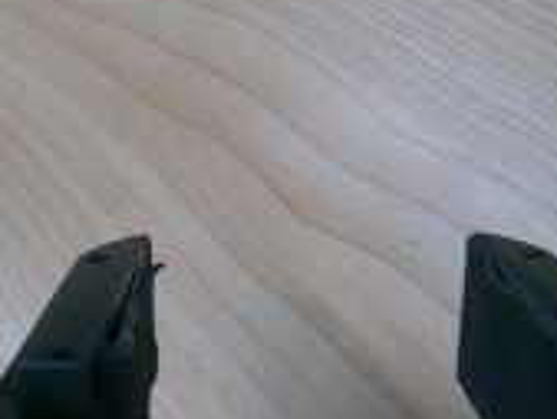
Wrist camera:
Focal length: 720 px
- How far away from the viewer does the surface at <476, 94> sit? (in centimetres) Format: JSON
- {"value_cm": 15.5}
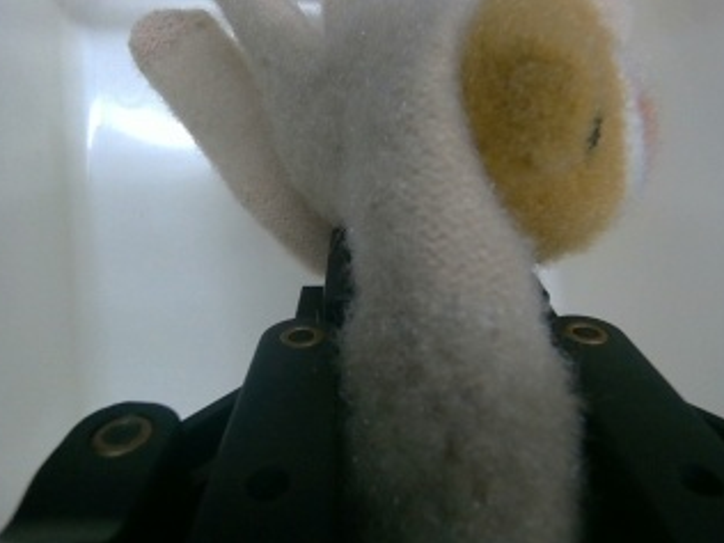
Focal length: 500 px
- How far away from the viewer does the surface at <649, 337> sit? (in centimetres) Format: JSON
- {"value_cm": 21.9}
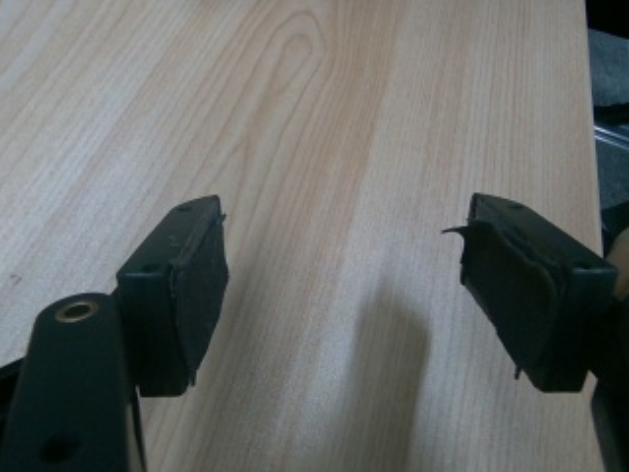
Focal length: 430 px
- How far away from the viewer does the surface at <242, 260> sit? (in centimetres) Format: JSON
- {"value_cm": 11.7}
